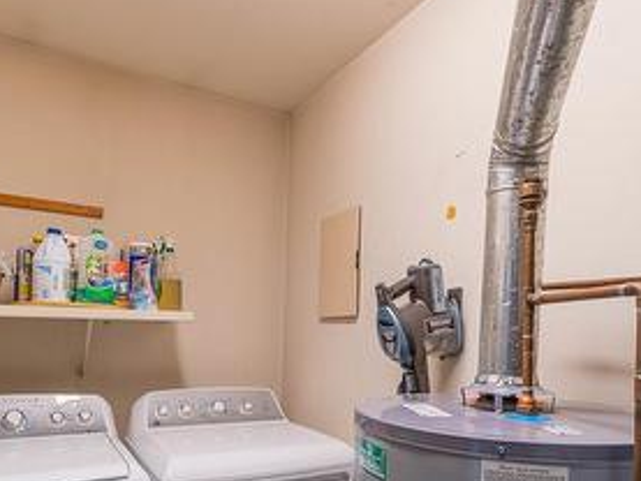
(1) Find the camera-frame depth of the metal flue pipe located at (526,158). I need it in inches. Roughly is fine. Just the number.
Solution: 46
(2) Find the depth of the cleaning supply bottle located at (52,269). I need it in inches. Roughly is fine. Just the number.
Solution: 76
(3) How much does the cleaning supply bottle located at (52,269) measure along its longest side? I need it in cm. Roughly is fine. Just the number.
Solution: 24
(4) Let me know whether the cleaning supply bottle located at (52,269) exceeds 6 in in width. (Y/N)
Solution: N
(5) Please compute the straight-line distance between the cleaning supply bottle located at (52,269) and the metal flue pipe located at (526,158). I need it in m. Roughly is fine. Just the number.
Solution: 1.50
